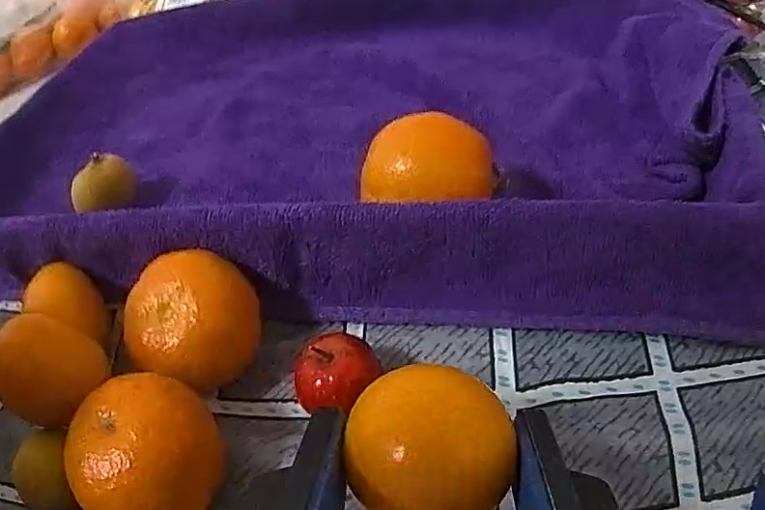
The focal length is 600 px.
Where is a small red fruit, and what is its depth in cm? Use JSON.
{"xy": [334, 364], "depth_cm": 14.4}
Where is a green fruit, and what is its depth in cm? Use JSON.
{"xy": [104, 185], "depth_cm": 20.7}
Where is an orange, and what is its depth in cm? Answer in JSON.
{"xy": [141, 446], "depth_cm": 11.7}
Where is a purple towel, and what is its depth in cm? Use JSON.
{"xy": [646, 207], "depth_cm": 14.3}
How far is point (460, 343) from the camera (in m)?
0.164
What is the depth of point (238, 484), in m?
0.139
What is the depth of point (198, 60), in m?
0.313
